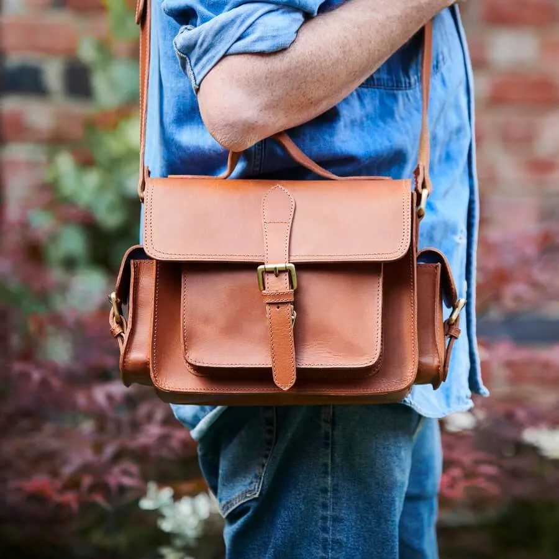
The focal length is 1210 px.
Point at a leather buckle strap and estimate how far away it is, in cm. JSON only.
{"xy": [279, 284], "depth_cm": 119.3}
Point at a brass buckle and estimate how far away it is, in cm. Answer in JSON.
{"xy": [276, 273], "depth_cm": 119.3}
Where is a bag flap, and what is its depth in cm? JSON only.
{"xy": [240, 220], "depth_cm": 121.8}
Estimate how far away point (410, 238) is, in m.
1.204
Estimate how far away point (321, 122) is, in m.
1.246
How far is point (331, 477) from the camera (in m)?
1.296
